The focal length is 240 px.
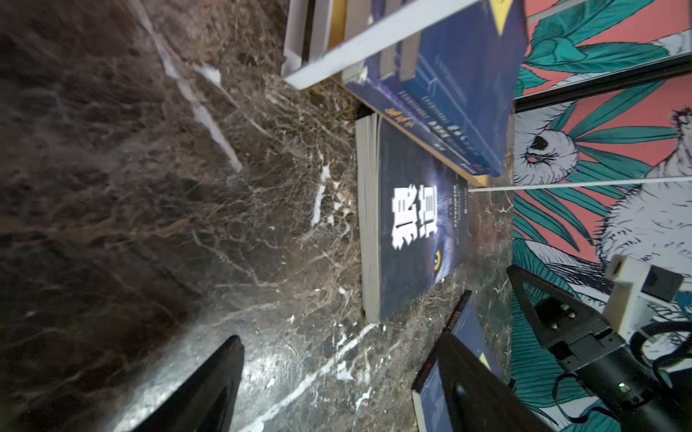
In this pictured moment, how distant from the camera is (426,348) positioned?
0.886 ft

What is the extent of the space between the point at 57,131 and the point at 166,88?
0.122 feet

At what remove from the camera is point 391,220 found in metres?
0.187

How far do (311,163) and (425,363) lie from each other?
0.246 meters

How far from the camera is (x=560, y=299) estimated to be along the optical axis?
11.01 inches

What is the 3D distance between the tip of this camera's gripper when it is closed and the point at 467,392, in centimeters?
4.5

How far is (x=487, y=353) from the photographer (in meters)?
0.376

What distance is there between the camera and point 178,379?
0.333 feet

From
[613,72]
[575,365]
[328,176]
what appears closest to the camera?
[328,176]

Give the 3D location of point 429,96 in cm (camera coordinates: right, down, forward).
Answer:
(4.7, -5.5, 12.6)

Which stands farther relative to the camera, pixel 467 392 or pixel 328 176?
pixel 328 176

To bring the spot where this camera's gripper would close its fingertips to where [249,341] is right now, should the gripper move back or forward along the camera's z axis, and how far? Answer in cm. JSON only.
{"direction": "forward", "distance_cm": 3.0}

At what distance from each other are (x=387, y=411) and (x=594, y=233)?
0.699 metres

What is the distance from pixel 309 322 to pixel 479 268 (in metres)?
0.375

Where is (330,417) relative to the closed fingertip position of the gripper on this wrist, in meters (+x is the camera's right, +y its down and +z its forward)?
(-0.005, 0.082, 0.070)

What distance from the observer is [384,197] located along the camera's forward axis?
7.03 inches

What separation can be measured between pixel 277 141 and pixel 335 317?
0.378ft

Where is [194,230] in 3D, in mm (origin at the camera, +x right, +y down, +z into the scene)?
(-63, 9, 106)

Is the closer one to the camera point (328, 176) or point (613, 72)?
point (328, 176)

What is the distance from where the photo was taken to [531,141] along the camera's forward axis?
2.300 feet

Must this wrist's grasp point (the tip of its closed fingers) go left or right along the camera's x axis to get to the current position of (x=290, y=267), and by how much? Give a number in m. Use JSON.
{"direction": "left", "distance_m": 0.027}

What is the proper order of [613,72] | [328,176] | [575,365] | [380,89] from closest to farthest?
1. [380,89]
2. [328,176]
3. [575,365]
4. [613,72]

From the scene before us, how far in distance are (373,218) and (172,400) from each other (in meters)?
0.140

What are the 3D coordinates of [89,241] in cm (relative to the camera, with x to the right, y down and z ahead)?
(-8.6, 1.1, 8.3)

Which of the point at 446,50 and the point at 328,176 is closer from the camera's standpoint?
the point at 446,50

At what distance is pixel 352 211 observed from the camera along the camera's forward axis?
0.183 meters

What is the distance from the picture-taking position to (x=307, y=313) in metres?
0.151
